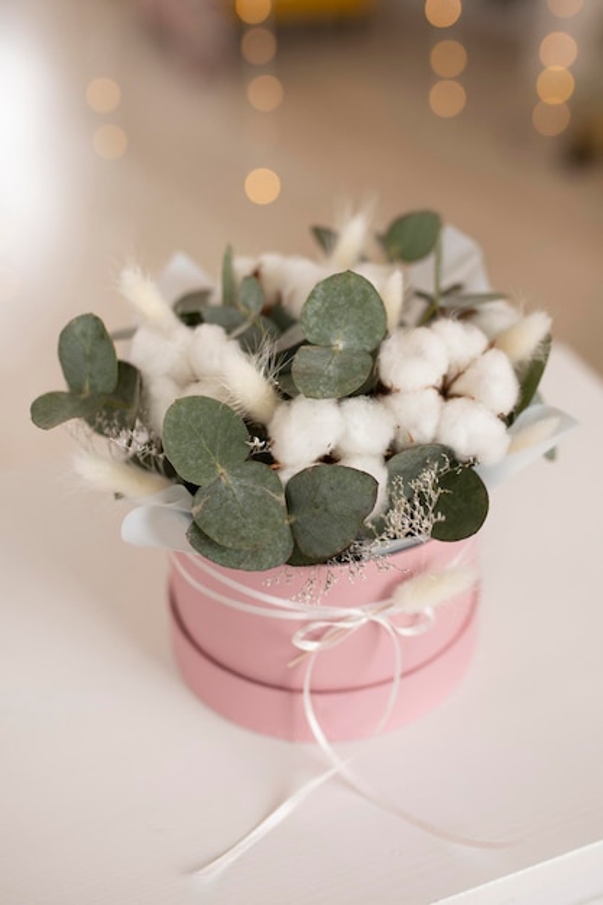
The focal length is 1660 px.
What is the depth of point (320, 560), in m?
0.78
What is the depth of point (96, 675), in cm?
91.6
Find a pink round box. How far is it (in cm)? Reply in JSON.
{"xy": [314, 605], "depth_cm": 80.7}
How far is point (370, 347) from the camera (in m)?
0.80
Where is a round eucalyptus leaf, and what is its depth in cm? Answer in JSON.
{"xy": [243, 555], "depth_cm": 77.3}
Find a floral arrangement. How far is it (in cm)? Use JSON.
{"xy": [310, 398], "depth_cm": 78.4}
